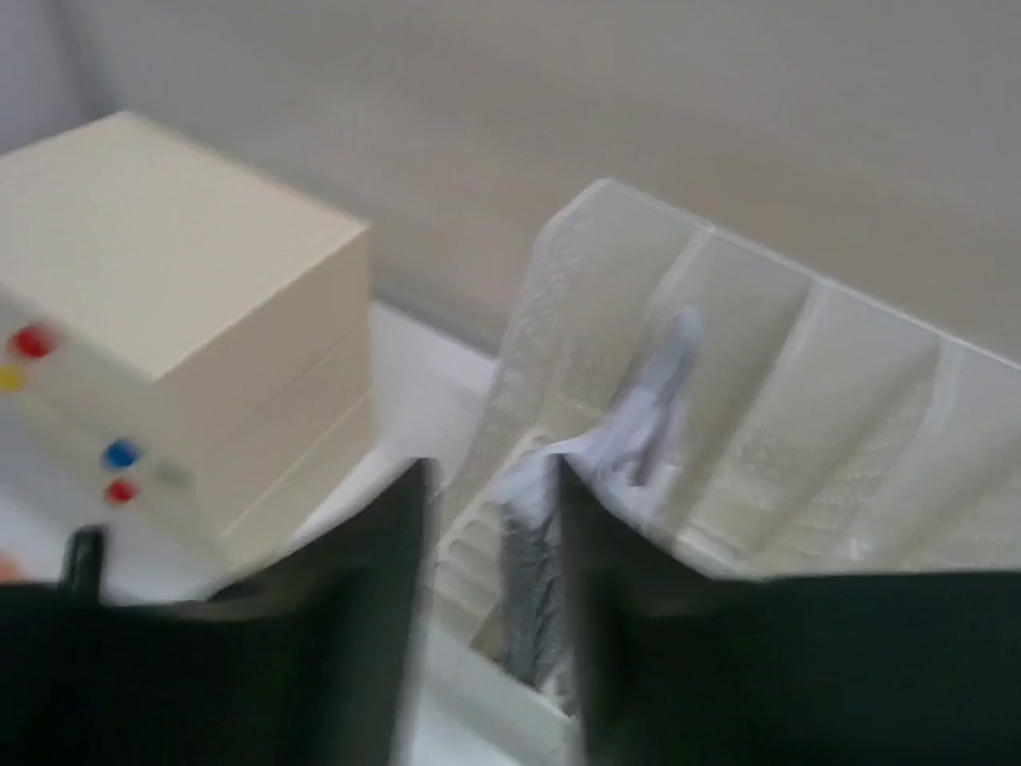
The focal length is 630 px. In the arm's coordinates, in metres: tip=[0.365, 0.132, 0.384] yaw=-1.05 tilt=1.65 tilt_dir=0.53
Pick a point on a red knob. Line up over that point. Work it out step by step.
Red knob: pixel (34, 342)
Going straight down, the gripper lands at: (451, 668)
Gap right in the picture ≈ -0.248 m
Gap up in the picture ≈ 0.179 m
Picture right, in the arm's axes = (cos(yaw), sin(yaw)) = (cos(-1.05), sin(-1.05)) = (0.498, -0.867)
Picture up, in the arm's axes = (-sin(yaw), cos(yaw)) = (0.867, 0.498)
Move = gap right * picture right + gap up * picture up = -0.248 * (0.498, -0.867) + 0.179 * (0.867, 0.498) = (0.032, 0.304) m
New position = tip + move = (0.365, 0.132) + (0.032, 0.304) = (0.397, 0.436) m
Length of the move = sqrt(0.032^2 + 0.304^2) = 0.306 m
Already lined up (within 0.02 m)? 0.306 >= 0.02, so no
